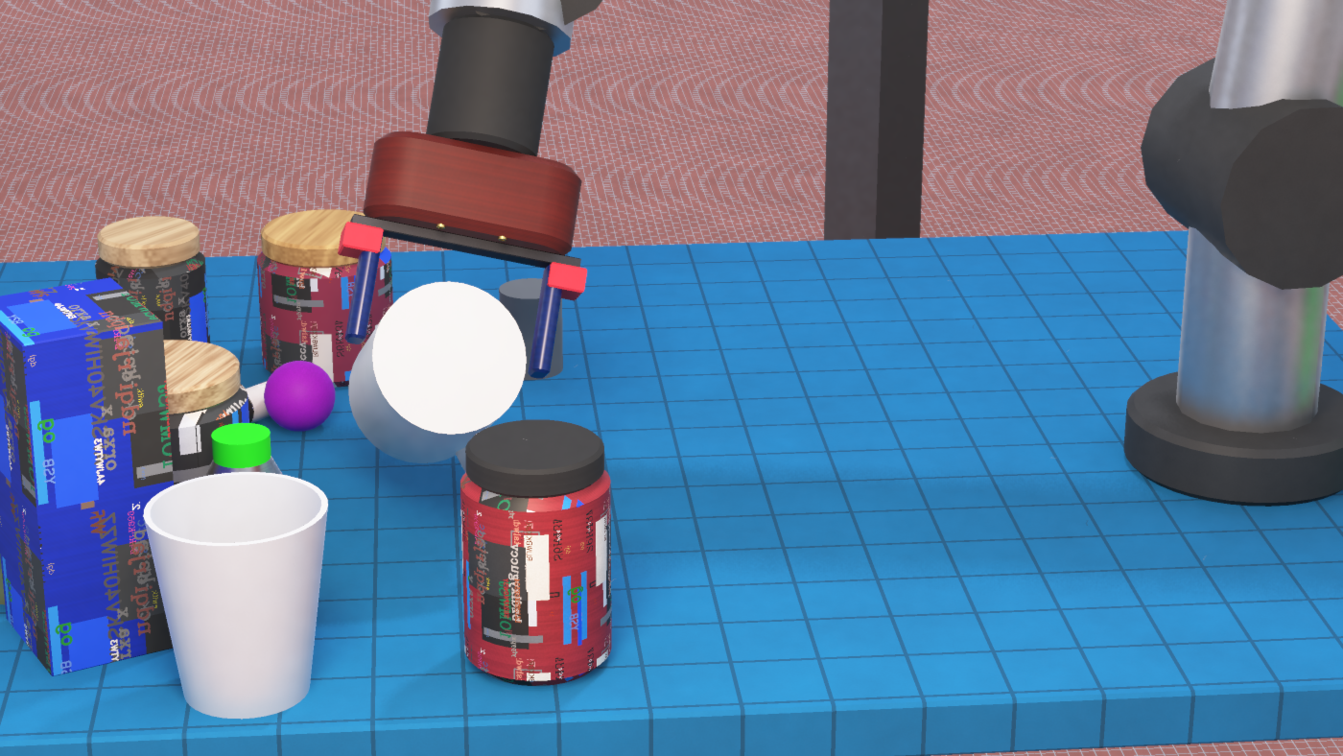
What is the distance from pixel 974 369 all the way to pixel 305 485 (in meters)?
0.57

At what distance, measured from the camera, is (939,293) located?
188.3 cm

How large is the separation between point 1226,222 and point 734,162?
2.85 metres

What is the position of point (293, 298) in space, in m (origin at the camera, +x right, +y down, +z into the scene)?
(-0.235, -0.049, 1.686)

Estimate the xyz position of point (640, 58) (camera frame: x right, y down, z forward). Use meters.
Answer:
(-0.057, -0.581, 4.925)

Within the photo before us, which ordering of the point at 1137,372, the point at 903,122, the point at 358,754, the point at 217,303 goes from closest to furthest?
the point at 358,754
the point at 1137,372
the point at 217,303
the point at 903,122

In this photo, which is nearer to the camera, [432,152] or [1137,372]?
[432,152]

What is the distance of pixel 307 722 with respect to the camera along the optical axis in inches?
51.13

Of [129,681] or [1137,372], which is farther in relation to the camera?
[1137,372]

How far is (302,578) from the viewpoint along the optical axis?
1.28 meters

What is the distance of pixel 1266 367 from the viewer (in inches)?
60.53

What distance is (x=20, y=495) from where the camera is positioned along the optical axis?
4.366ft

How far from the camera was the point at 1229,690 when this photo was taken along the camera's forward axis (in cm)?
133.4

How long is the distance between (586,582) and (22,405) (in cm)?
28.4

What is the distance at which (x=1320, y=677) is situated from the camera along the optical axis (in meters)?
1.34

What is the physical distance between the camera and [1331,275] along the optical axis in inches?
59.29

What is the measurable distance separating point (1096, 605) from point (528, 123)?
1.314ft
